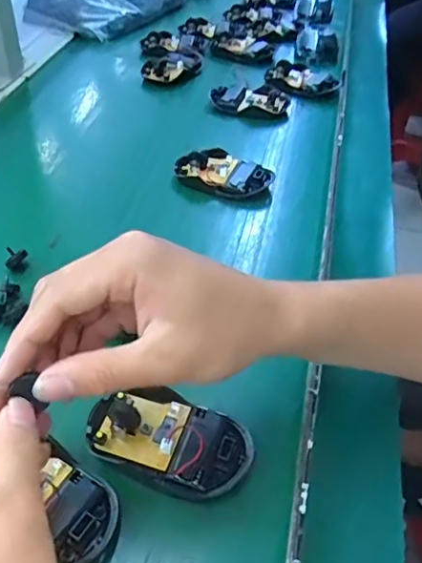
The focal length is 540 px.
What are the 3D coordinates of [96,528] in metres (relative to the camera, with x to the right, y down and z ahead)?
(-0.059, 0.128, 0.277)

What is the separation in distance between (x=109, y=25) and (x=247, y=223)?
0.510 metres

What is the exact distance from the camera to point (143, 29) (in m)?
0.855

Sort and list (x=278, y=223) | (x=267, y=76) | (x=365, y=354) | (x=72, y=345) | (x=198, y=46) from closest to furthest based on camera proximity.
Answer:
1. (x=72, y=345)
2. (x=365, y=354)
3. (x=278, y=223)
4. (x=267, y=76)
5. (x=198, y=46)

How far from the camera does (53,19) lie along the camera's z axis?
854 millimetres

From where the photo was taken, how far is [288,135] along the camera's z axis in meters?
0.611

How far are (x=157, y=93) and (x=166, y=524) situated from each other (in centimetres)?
56.0

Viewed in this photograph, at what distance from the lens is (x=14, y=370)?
23.5cm

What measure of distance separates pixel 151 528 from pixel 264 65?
2.114 feet

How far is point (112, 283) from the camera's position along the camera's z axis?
23.7cm

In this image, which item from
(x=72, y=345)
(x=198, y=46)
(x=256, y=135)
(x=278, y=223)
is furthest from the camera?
(x=198, y=46)

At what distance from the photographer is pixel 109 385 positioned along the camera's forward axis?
0.775 feet

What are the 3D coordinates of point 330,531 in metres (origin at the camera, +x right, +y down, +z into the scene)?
(0.064, 0.136, 0.300)

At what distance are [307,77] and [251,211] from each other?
0.914ft

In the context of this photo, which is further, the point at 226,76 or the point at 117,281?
the point at 226,76

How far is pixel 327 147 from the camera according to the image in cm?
62.9

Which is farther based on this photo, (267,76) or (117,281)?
(267,76)

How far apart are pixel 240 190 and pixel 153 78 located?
290 mm

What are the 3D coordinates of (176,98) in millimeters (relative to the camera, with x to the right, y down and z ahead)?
(-44, -228, 681)

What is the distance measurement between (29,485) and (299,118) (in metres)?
0.550

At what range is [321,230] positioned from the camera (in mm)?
508

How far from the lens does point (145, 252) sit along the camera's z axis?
0.788ft

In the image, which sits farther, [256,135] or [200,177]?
[256,135]
